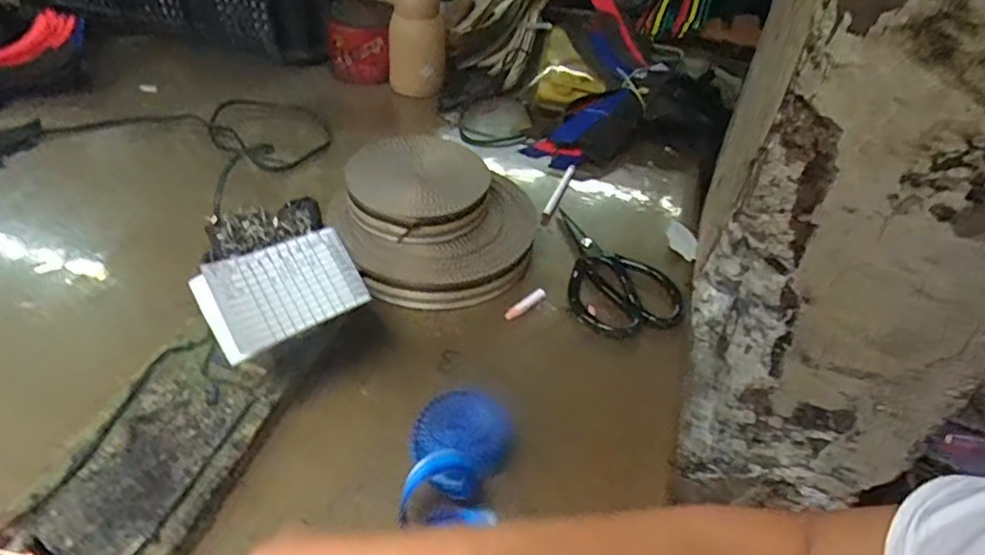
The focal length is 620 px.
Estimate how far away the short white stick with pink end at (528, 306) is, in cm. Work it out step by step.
Endpoints: (505, 319), (544, 291)
Actual span ~ 4.3 cm
Apparent span = sqrt((544 - 505)**2 + (319 - 291)**2) = 48 px
Distance = focal length * actual span / apparent span = 620 * 4.3 / 48 = 55.5 cm
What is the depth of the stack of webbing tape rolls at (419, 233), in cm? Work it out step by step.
Endpoints: (327, 222), (539, 222)
Actual span ~ 20.1 cm
Apparent span = 539 - 327 = 212 px
Distance = focal length * actual span / apparent span = 620 * 20.1 / 212 = 58.8 cm
